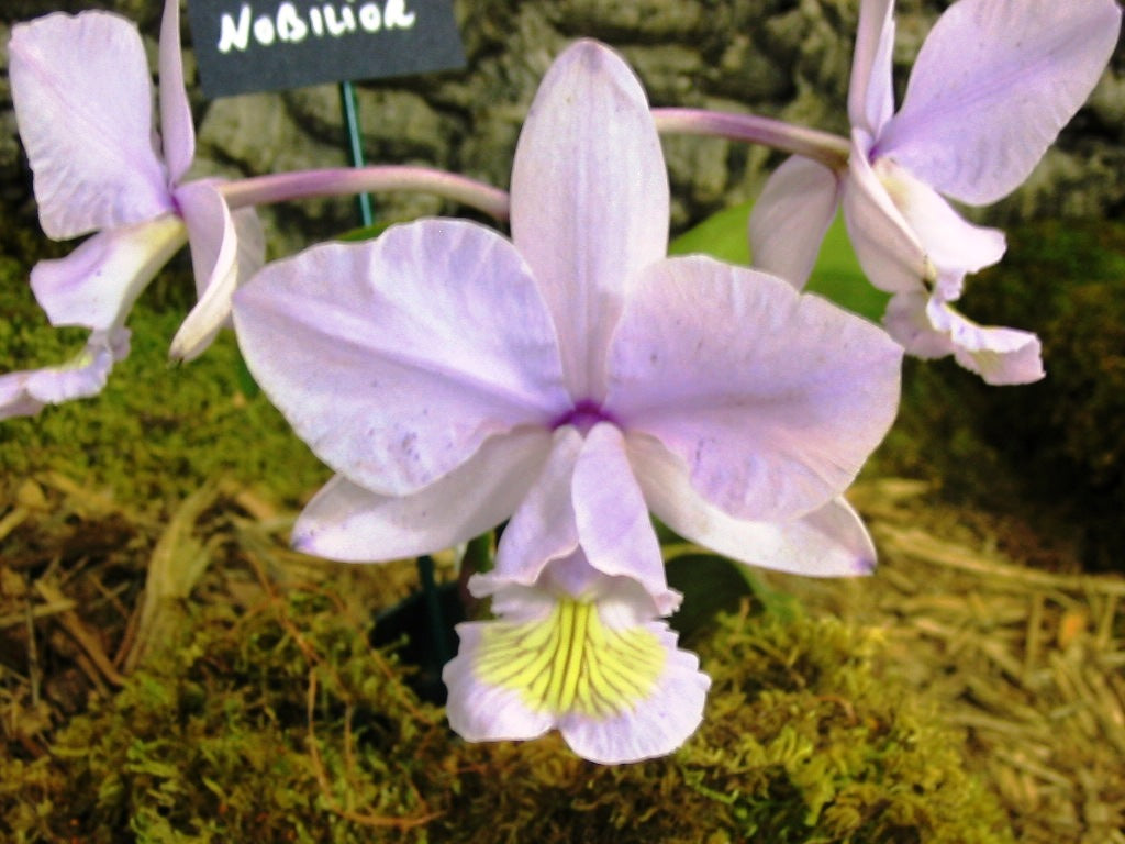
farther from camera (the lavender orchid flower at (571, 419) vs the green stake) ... the green stake
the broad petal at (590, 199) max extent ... 5 cm
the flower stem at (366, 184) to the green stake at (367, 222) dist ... 5 cm
